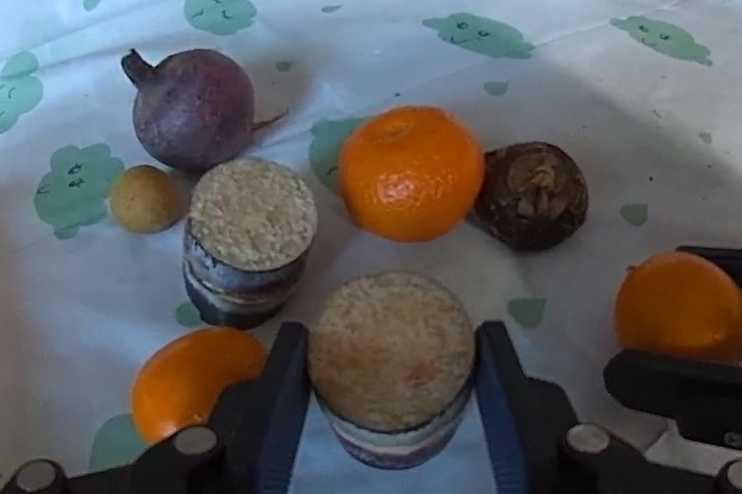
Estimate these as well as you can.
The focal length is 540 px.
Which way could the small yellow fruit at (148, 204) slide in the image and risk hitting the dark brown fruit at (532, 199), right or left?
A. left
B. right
B
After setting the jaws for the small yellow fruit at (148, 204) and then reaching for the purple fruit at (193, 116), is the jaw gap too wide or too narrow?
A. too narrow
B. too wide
A
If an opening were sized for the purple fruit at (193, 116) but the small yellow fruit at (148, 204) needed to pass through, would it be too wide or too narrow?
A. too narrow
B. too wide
B
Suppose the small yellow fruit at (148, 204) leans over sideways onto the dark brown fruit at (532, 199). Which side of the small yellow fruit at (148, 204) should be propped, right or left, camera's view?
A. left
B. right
B
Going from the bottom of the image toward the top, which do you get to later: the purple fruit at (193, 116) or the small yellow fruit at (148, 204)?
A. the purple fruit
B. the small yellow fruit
A
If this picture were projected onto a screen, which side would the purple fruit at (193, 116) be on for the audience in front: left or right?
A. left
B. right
A
